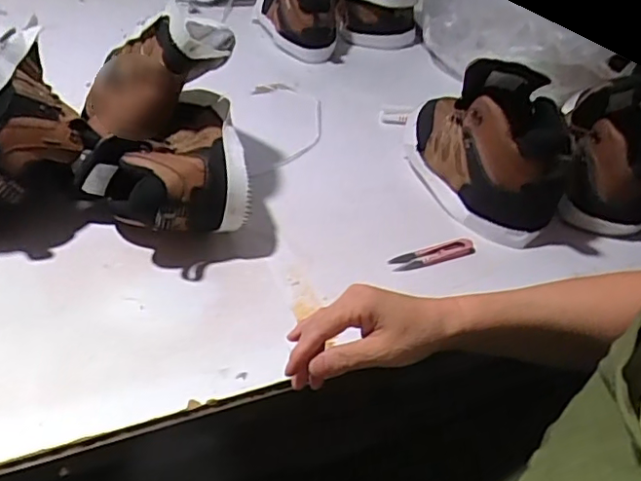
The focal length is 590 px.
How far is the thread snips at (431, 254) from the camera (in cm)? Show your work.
Edge pixels: (389, 264), (471, 240)
True size across the view ≈ 9.5 cm
Size in pixels = √((471 - 389)² + (264 - 240)²) = 85 px
Distance = focal length · true size / size in pixels = 590 · 9.5 / 85 = 65.9 cm
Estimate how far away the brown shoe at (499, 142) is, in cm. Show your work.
Edge pixels: (493, 58), (493, 242)
True size across the view ≈ 22.5 cm
Size in pixels = 242 - 58 = 184 px
Distance = focal length · true size / size in pixels = 590 · 22.5 / 184 = 72.1 cm
